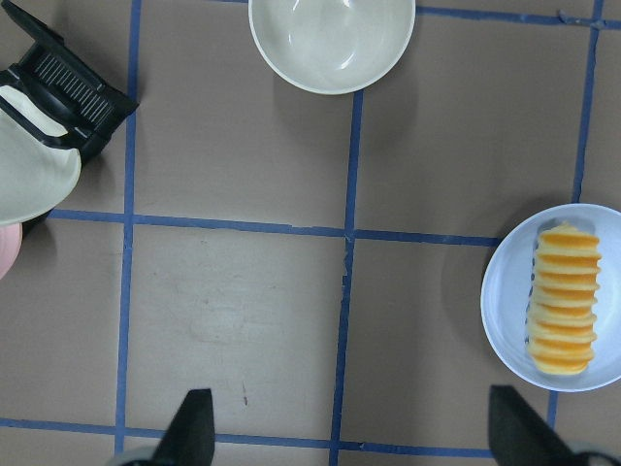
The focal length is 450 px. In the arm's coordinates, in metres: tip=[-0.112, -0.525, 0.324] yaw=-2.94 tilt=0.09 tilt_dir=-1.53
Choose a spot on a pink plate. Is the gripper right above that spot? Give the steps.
Pink plate: at (7, 249)
Where the gripper would land: (323, 278)
Gap right in the image ≈ -0.322 m
Gap up in the image ≈ 0.041 m
Image right, in the arm's axes = (cos(yaw), sin(yaw)) = (cos(-2.94), sin(-2.94)) = (-0.980, -0.200)
Image up, in the arm's axes = (-sin(yaw), cos(yaw)) = (0.200, -0.980)
Move = gap right × image right + gap up × image up = -0.322 × (-0.980, -0.200) + 0.041 × (0.200, -0.980) = (0.324, 0.024) m
Goal = tip + move = (-0.112, -0.525) + (0.324, 0.024) = (0.212, -0.501) m
Length of the move = √(0.324² + 0.024²) = 0.325 m
Lined up (within 0.02 m)? 0.325 ≥ 0.02, so no
